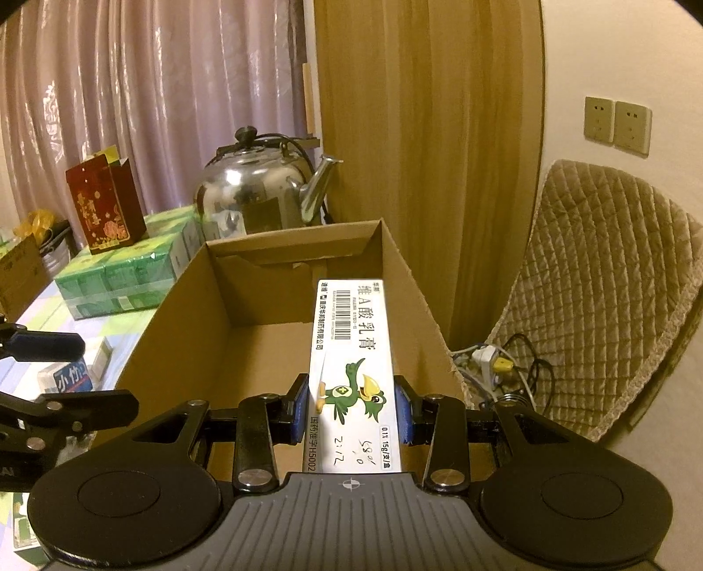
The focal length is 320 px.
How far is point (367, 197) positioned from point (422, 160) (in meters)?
0.137

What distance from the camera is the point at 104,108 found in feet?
3.173

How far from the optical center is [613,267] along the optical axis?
15.94 inches

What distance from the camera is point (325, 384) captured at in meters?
0.128

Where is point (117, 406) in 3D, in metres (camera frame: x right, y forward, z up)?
(-0.103, 0.114, -0.045)

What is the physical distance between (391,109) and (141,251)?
1.664 ft

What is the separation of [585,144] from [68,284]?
0.992m

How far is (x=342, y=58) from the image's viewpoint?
478 mm

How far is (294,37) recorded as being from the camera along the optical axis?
100.2 centimetres

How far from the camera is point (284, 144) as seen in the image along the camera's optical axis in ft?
1.535

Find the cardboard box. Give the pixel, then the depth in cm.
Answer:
(176, 316), 27.1 cm

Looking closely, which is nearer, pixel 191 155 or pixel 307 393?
pixel 307 393

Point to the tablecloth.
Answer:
[45,313]

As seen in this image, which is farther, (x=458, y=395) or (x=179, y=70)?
(x=179, y=70)

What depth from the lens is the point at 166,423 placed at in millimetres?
75

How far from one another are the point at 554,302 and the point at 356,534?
66.2 cm

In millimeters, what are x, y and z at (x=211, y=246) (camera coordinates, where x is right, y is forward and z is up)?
(-159, 352, 67)

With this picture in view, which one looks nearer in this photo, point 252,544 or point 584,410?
point 252,544

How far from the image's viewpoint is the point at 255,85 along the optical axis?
1.115 metres

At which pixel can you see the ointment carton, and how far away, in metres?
[352,374], 0.132 metres
